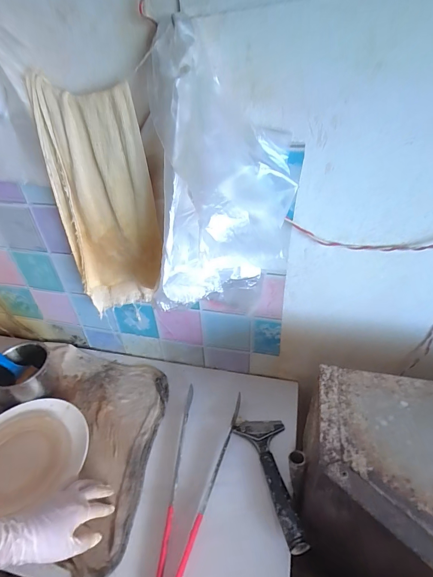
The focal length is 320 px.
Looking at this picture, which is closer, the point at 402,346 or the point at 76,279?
the point at 402,346

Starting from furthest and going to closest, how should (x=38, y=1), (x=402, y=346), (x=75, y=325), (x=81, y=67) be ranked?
1. (x=75, y=325)
2. (x=402, y=346)
3. (x=81, y=67)
4. (x=38, y=1)

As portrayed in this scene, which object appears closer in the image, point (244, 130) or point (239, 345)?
point (244, 130)

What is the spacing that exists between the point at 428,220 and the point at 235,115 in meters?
0.282

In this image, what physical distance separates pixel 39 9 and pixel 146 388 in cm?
62.5

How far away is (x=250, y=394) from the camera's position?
2.215ft

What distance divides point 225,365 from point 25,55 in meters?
0.619

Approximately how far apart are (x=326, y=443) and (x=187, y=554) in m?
0.276

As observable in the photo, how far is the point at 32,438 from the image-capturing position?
0.610 m

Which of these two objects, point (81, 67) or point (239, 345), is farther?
point (239, 345)

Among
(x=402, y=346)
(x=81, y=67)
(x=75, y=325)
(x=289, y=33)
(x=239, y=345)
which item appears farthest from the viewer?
(x=75, y=325)

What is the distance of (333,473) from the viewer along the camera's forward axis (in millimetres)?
342

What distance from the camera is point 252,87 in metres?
0.370

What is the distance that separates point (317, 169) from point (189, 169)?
0.541ft

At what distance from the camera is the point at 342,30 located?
1.018ft

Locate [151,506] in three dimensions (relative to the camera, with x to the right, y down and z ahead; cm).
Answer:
(-10.3, 34.8, 51.4)

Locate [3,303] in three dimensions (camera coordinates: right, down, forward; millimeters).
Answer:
(-519, 36, 784)

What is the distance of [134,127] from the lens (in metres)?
0.405

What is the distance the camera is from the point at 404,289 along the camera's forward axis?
0.489 meters

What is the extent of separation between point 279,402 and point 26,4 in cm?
71.0

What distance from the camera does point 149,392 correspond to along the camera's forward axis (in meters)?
0.684

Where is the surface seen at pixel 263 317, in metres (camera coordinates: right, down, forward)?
(0.087, 0.055, 0.598)

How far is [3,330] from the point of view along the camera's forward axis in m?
0.851
